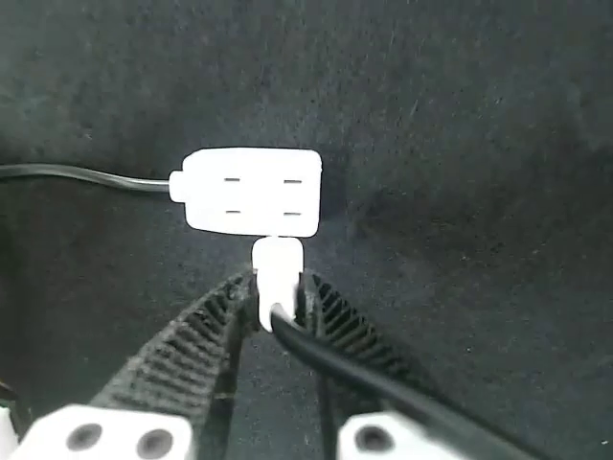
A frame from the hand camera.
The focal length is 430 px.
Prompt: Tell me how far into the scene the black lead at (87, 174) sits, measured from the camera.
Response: About 17.8 cm

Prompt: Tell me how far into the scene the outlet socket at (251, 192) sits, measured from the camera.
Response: About 13.9 cm

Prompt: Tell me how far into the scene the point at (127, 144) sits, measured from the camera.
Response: About 17.4 cm

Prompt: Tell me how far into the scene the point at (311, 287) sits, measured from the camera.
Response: About 12.3 cm

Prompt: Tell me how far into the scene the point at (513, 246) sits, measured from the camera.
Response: About 17.5 cm

